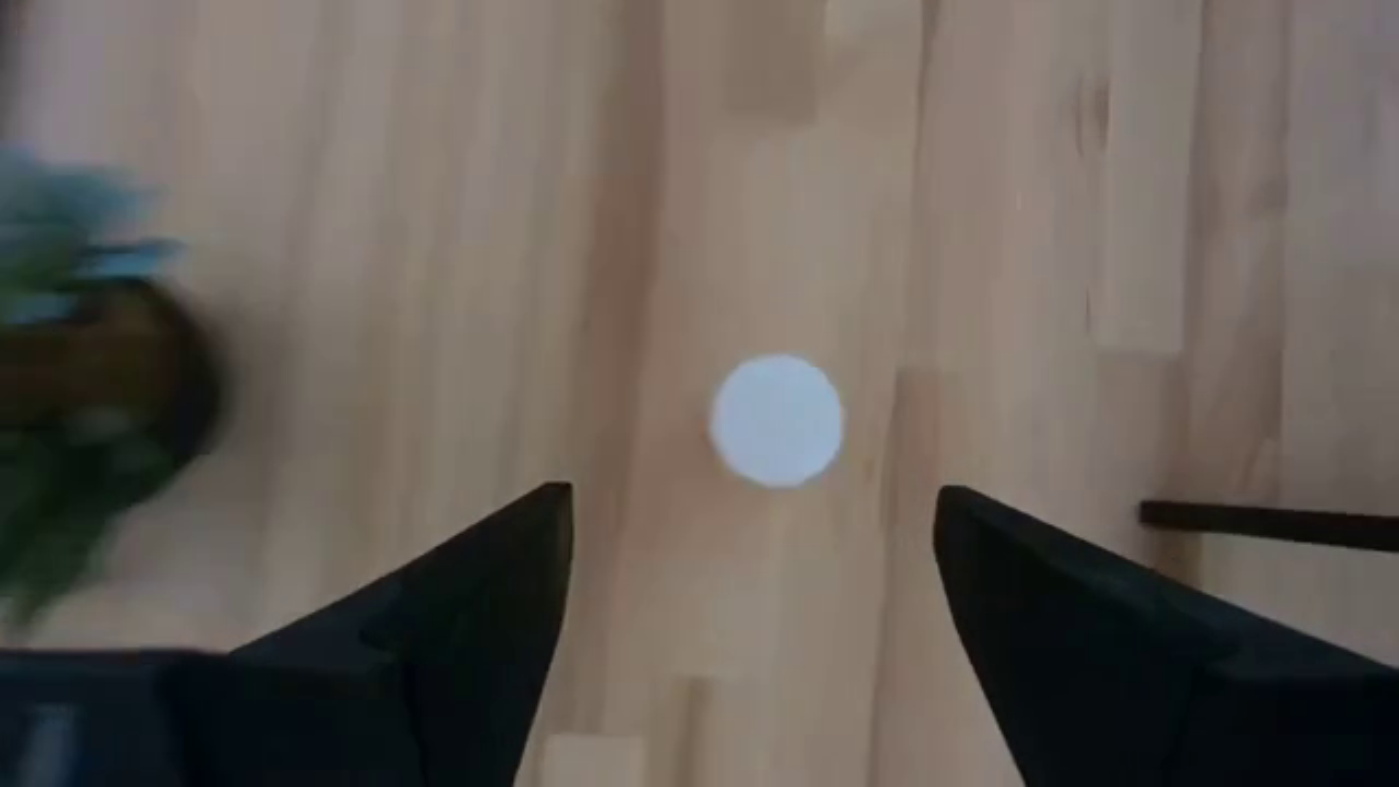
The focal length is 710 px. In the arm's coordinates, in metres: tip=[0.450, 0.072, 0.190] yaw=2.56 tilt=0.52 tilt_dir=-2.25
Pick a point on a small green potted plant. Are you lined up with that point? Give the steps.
Small green potted plant: at (110, 372)
Where the gripper would land: (704, 521)
Error right in the image ≈ -0.179 m
Error up in the image ≈ 0.044 m
Image right, in the arm's axes = (cos(yaw), sin(yaw)) = (cos(2.56), sin(2.56)) = (-0.836, 0.549)
Image up, in the arm's axes = (-sin(yaw), cos(yaw)) = (-0.549, -0.836)
Move = error right × image right + error up × image up = -0.179 × (-0.836, 0.549) + 0.044 × (-0.549, -0.836) = (0.125, -0.135) m
Target = tip + move = (0.450, 0.072) + (0.125, -0.135) = (0.575, -0.063) m
Distance to move = √(0.125² + (-0.135)²) = 0.184 m
Lined up (within 0.02 m)? 0.184 ≥ 0.02, so no
